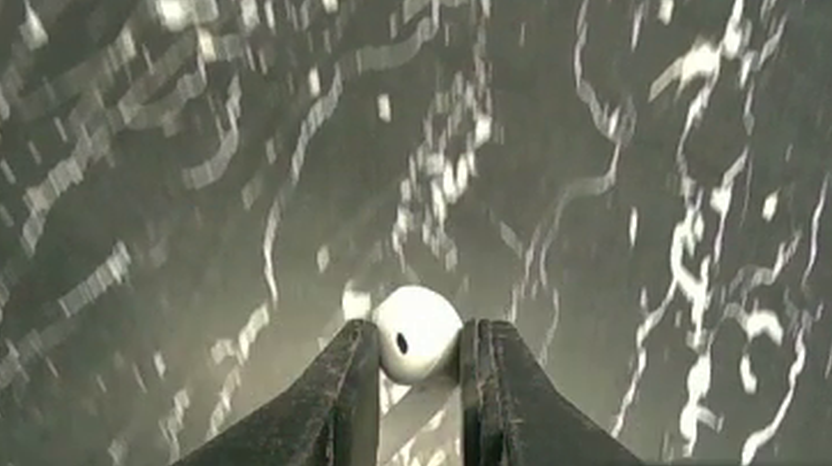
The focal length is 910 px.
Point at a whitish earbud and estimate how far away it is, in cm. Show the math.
Pixel: (417, 327)
Endpoints: (420, 288), (420, 384)
Size in pixels = 384 - 288 = 96 px
Real size: about 1.6 cm
Distance = focal length * real size / size in pixels = 910 * 1.6 / 96 = 15.2 cm
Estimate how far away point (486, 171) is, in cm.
33.3
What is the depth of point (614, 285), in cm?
33.3
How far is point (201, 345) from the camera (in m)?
0.295
